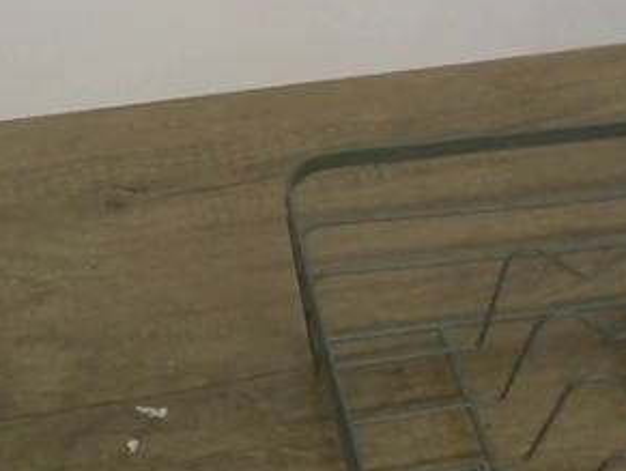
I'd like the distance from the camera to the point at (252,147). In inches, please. 21.1 inches.
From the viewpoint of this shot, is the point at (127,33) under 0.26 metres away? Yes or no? no
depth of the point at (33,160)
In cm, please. About 51.7 centimetres from the camera.
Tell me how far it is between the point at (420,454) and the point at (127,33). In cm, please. Just about 30.7 centimetres.
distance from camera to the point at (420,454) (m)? Close to 0.398 metres.
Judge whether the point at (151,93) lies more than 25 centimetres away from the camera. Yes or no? yes
